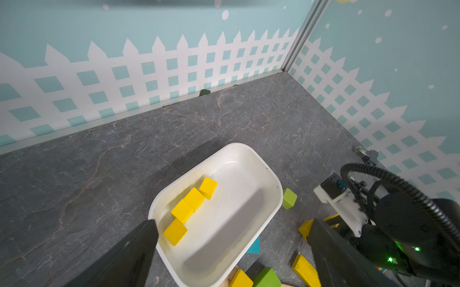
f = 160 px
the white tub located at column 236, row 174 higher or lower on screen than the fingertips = higher
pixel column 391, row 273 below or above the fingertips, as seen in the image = below
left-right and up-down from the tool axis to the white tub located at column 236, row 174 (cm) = right 1.2; down 16.5
